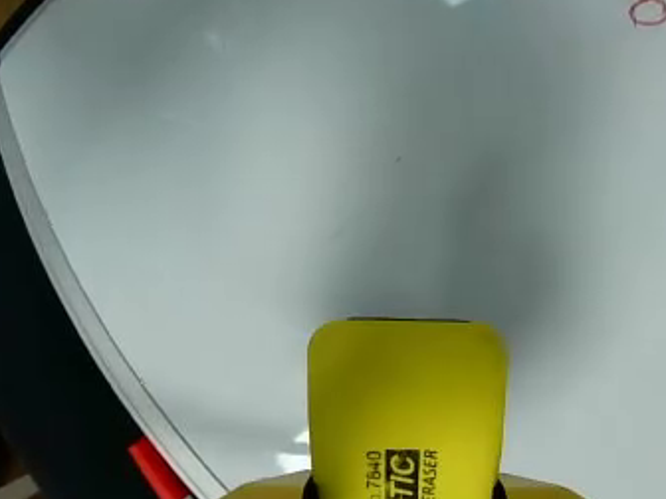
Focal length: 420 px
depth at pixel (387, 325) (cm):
9
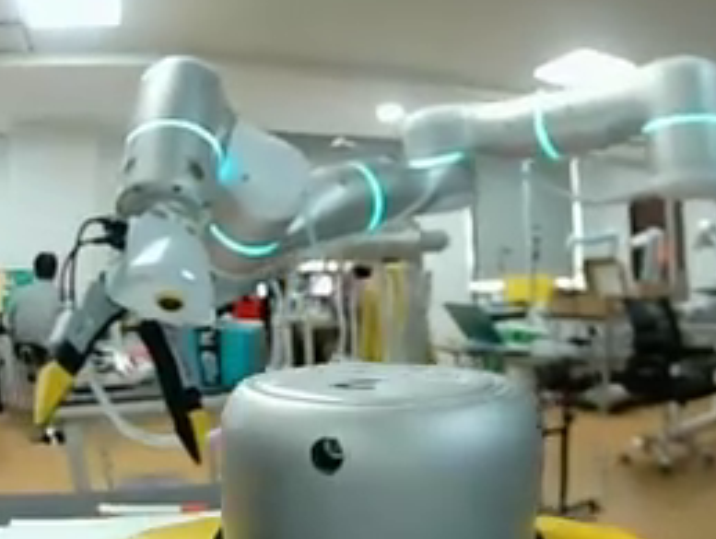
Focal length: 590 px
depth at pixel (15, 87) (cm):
366
